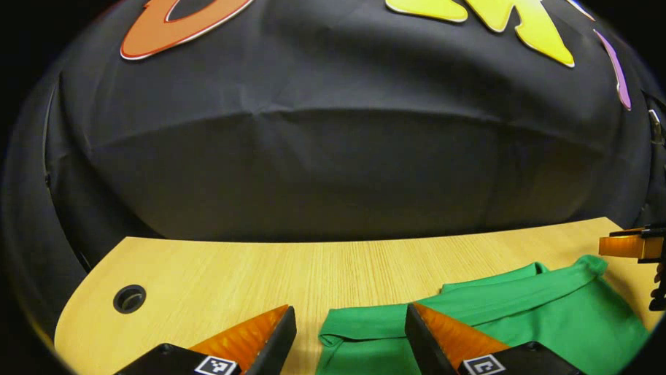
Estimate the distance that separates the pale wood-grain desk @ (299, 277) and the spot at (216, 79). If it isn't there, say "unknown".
10.5 inches.

